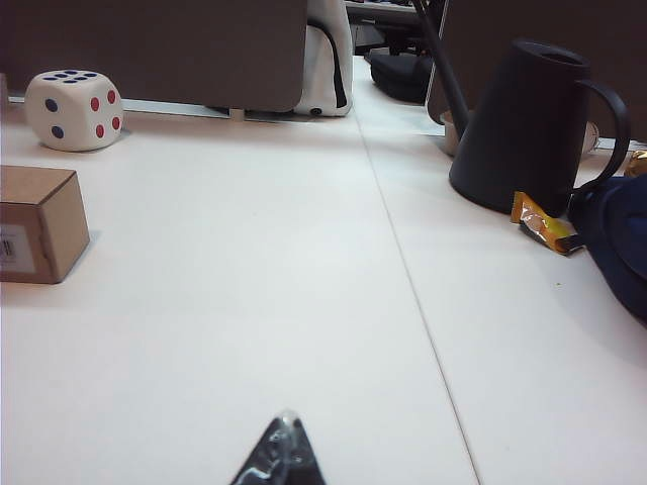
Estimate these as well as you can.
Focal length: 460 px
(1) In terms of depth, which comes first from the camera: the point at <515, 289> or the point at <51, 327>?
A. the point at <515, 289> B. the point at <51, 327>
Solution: B. the point at <51, 327>
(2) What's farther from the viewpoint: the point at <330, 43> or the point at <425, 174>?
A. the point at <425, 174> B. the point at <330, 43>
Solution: B. the point at <330, 43>
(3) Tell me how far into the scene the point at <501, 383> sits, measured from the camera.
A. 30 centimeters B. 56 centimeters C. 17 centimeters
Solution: A. 30 centimeters
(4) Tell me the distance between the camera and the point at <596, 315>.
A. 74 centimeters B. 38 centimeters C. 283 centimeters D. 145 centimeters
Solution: B. 38 centimeters
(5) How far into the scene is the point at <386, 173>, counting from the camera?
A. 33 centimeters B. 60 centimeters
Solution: B. 60 centimeters
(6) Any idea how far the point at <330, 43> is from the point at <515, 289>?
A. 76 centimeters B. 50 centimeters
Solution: B. 50 centimeters
